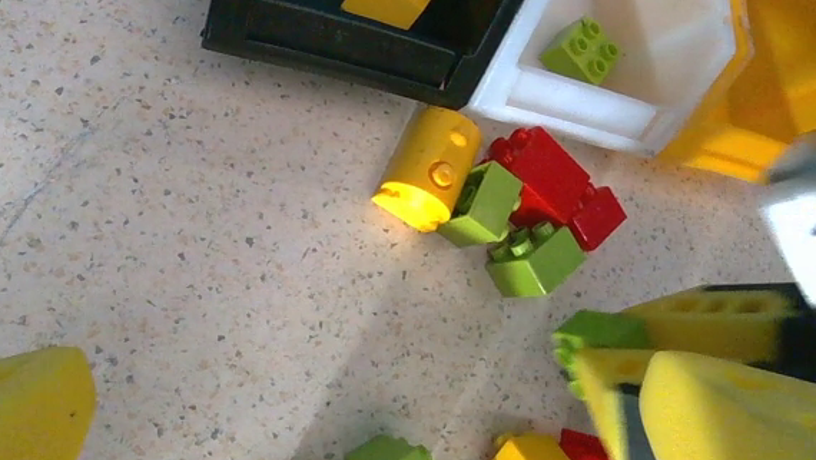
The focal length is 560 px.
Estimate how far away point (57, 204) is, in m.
0.208
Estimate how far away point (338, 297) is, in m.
0.243
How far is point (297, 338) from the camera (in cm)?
23.1
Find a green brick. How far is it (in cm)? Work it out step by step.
Location: (490, 197)
Edges: (464, 246), (506, 171)
Size in the image = √((506 - 464)² + (246 - 171)²) = 86 px
Physical size ≈ 4.0 cm
Distance = focal length · physical size / size in the image = 560 · 4.0 / 86 = 26.0 cm
